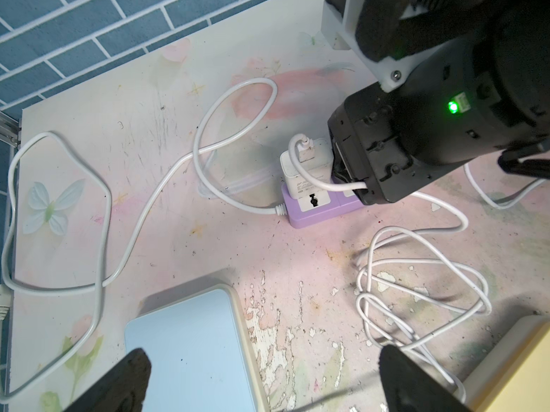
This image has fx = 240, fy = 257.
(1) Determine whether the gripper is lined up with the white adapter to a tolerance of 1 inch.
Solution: No
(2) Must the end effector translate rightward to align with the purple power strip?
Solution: Yes
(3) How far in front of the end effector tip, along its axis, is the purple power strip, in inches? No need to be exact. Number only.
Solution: 6
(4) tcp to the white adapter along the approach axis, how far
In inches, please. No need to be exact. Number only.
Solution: 6
